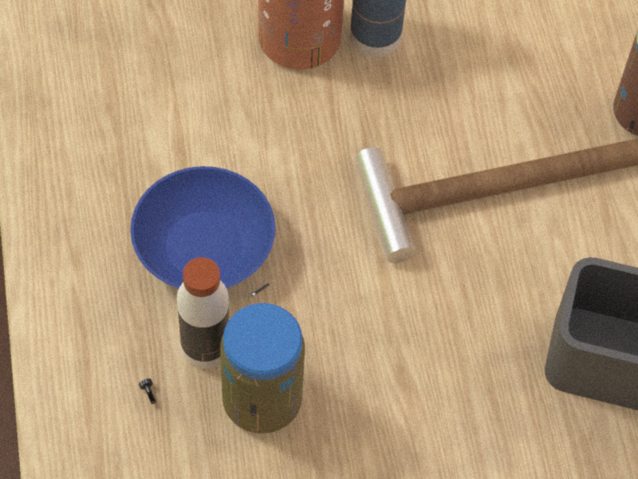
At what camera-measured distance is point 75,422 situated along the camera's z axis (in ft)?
4.732

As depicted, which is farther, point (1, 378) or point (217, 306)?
point (1, 378)

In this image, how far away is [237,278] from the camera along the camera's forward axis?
149.5 centimetres

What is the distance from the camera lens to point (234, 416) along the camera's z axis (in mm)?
1427

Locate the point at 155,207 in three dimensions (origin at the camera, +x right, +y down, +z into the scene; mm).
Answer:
(-148, -29, 1529)

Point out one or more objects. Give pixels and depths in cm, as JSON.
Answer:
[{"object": "bottle", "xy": [202, 313], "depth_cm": 138.4}, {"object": "hammer", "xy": [473, 186], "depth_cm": 154.6}]

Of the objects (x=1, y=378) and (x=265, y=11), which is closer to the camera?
(x=265, y=11)

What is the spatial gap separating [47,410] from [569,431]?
45.2 cm

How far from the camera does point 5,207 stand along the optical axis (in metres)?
1.545

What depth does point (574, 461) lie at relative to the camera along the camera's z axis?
1.441 m

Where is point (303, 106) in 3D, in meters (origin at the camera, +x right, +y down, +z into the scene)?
(-0.015, -0.127, 1.612)

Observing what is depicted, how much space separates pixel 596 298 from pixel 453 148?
0.695 feet

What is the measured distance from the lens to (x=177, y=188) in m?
1.537

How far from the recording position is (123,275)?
1.515 m

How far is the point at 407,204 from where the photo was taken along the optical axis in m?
1.537

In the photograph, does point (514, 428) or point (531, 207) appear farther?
point (531, 207)

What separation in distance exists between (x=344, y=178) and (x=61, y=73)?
11.64 inches

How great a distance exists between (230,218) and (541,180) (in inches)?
11.41
